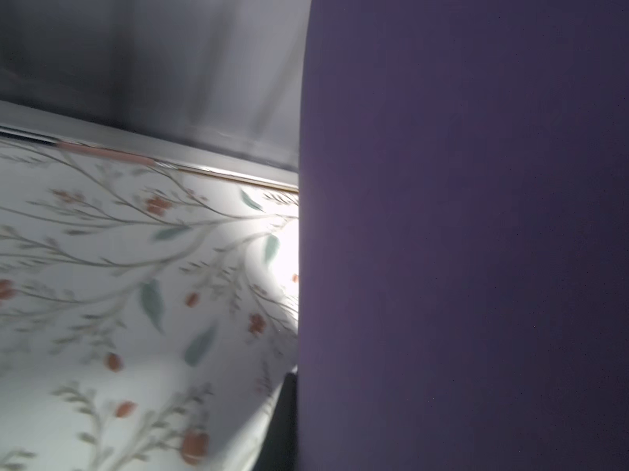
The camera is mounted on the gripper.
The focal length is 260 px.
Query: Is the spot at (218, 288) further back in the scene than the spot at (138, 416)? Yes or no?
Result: Yes
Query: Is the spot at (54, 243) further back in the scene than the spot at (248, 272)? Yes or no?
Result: No
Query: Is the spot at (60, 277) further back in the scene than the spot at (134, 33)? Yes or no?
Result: No
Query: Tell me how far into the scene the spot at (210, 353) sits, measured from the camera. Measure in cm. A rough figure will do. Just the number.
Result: 17
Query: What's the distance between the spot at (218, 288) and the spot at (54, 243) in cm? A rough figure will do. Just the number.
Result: 10
